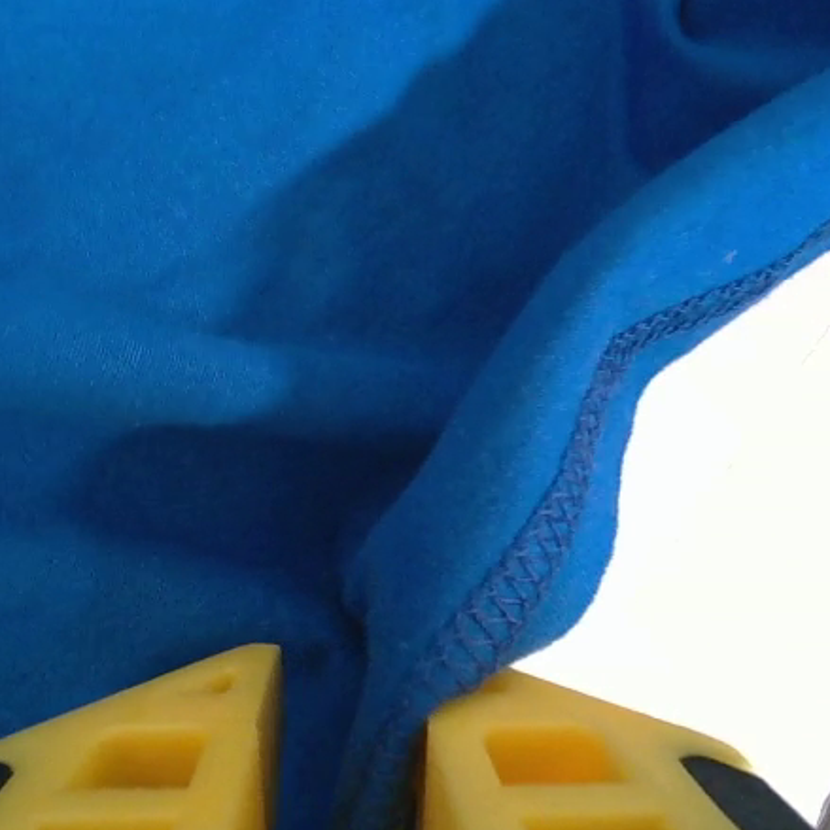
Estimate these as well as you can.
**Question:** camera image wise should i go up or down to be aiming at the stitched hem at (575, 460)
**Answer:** Up

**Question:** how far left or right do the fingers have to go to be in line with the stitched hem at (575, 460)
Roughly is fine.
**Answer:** Right: 1 in

